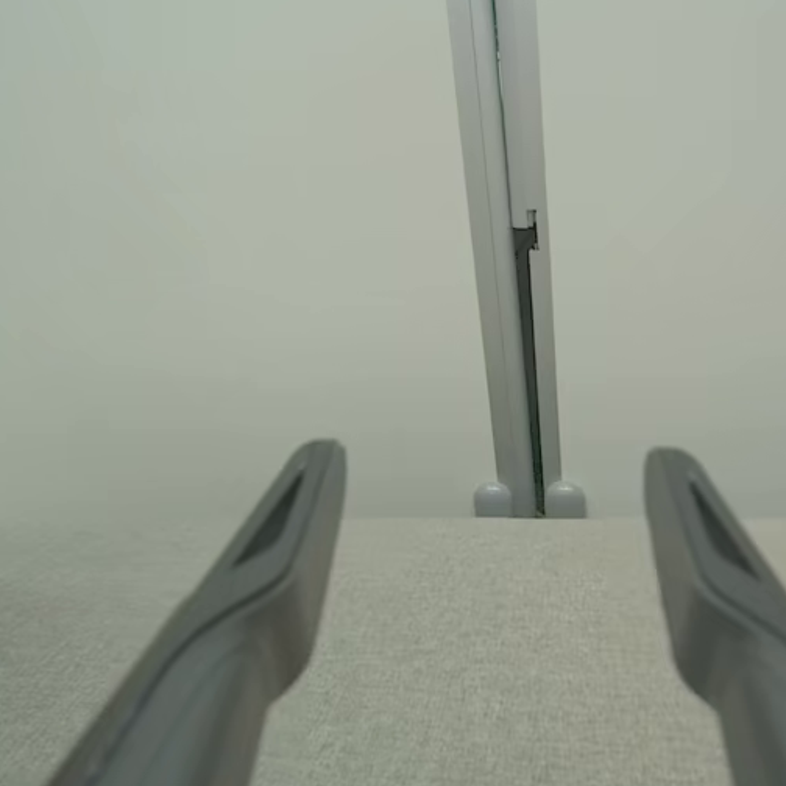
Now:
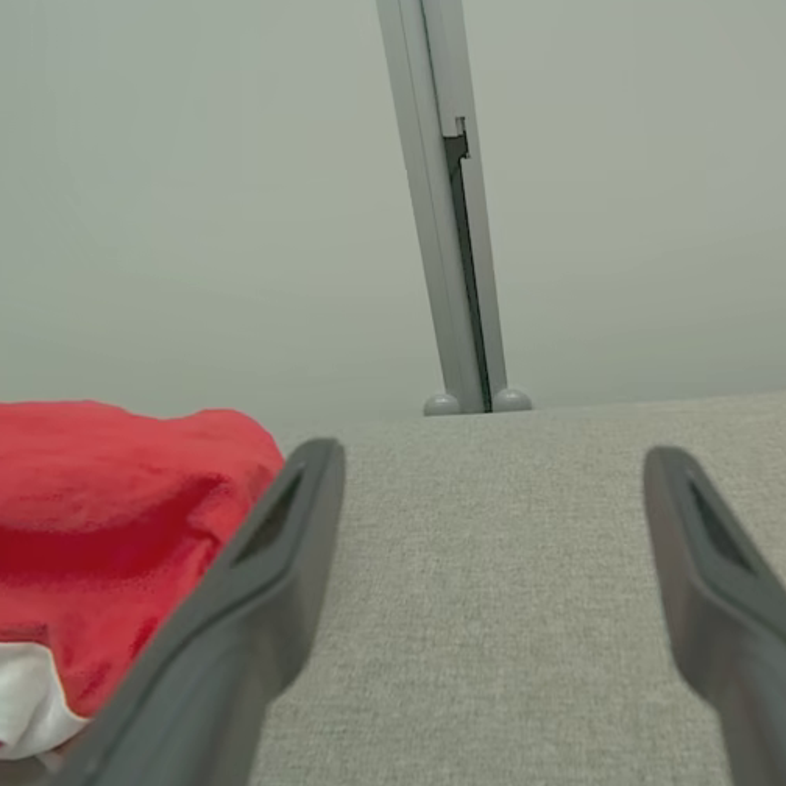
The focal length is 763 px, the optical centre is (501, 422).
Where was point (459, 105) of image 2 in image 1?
[531, 197]
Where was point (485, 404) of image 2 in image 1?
[538, 500]
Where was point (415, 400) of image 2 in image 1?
[465, 488]
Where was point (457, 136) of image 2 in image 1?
[527, 228]
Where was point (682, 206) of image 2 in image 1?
[752, 309]
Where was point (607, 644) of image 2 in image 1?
out of view
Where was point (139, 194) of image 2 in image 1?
[209, 268]
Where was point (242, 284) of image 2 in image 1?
[302, 361]
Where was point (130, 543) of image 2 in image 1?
hidden
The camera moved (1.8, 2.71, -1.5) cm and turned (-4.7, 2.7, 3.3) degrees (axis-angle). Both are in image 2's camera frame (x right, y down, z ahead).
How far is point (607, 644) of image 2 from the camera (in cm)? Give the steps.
Same point in image 1: out of view, so can't triangulate
Estimated depth ≈ 26.5 cm
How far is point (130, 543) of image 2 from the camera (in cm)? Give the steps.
Same point in image 1: hidden, so can't triangulate
Estimated depth ≈ 24.7 cm
